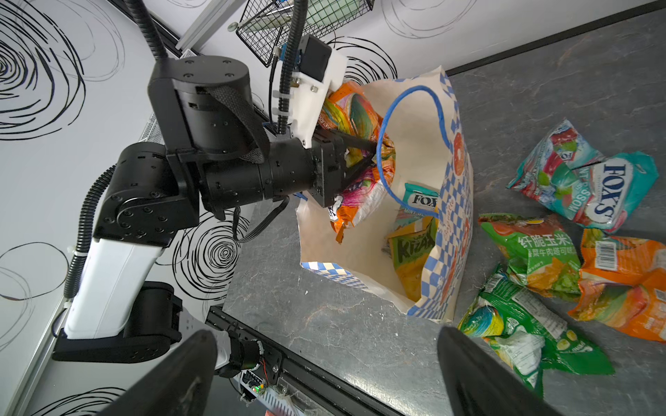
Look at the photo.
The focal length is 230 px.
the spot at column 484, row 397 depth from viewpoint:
3 inches.
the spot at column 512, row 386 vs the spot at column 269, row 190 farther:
The spot at column 269, row 190.
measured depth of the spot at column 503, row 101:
19 inches.
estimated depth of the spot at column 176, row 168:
7 inches.
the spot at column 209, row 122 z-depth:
7 inches.
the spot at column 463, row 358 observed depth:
3 inches.
